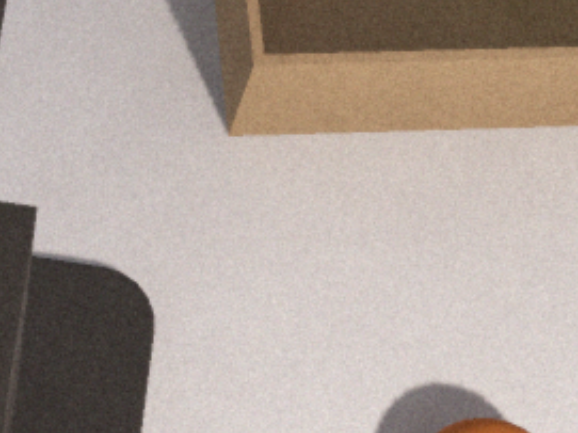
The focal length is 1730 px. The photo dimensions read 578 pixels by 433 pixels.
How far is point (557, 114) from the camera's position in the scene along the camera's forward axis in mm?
818

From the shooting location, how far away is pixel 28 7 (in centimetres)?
80.7

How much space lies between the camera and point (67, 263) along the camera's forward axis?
755 mm

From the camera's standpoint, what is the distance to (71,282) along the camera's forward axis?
75.2 centimetres
